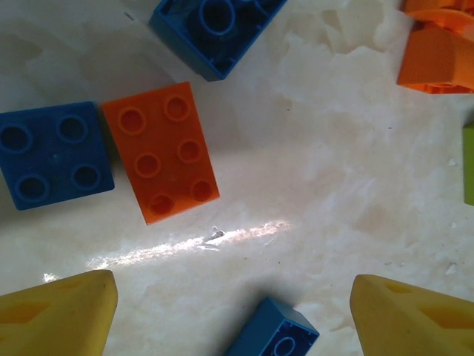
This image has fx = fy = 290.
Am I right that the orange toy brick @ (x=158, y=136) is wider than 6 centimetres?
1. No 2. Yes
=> 1. No
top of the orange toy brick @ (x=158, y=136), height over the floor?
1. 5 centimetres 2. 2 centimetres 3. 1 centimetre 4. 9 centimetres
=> 2. 2 centimetres
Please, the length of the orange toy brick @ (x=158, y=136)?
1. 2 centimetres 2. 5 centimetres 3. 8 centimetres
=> 2. 5 centimetres
